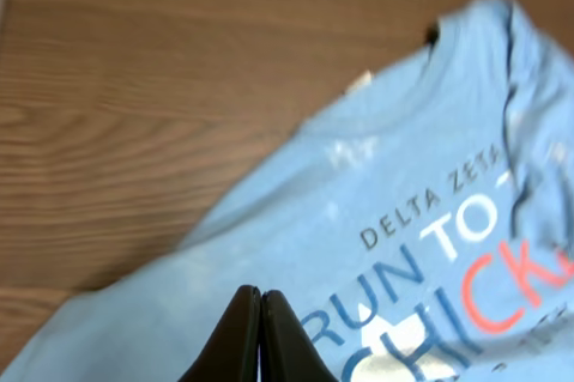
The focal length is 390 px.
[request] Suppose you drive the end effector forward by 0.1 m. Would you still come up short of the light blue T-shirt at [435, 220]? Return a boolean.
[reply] true
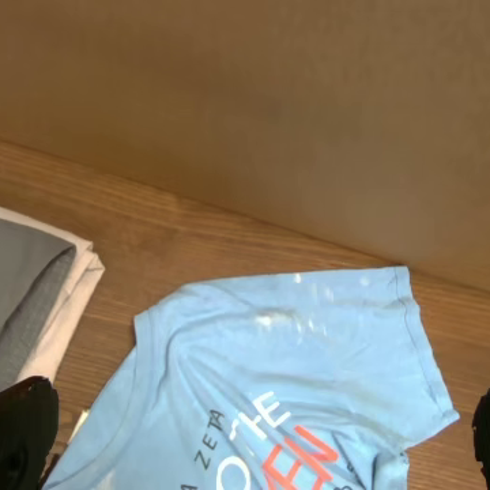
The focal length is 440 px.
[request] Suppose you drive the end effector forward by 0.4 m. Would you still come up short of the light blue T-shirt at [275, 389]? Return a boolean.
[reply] false
